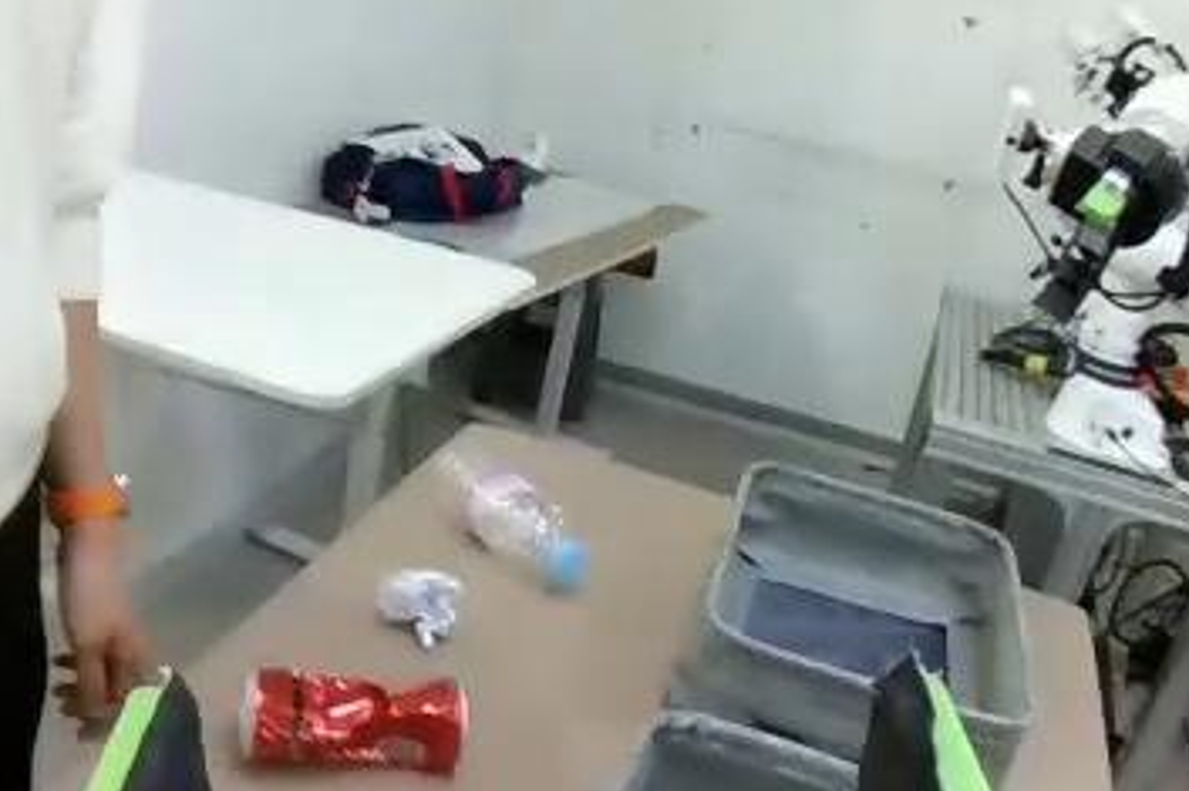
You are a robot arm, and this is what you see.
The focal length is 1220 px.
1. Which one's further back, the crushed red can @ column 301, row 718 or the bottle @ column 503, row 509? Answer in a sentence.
Of the crushed red can @ column 301, row 718 and the bottle @ column 503, row 509, the more distant from the viewpoint is the bottle.
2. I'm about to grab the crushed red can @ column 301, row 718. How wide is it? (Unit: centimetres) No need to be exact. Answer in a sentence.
The crushed red can @ column 301, row 718 measures 5 centimetres across.
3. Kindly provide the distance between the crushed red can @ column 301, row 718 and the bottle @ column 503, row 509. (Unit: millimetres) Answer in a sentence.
A string stretched from the crushed red can @ column 301, row 718 to the bottle @ column 503, row 509 would measure 311 millimetres.
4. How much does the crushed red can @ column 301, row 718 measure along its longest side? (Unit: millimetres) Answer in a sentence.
The longest visible dimension of the crushed red can @ column 301, row 718 is 125 millimetres.
